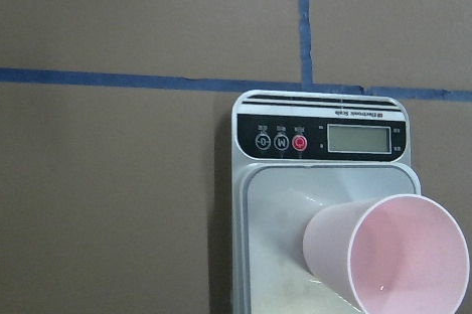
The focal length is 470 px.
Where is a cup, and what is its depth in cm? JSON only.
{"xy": [390, 254], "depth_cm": 31.2}
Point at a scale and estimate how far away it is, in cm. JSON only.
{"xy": [310, 151], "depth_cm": 35.9}
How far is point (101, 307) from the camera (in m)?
0.335
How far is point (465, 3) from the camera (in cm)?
42.3
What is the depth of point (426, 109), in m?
0.405
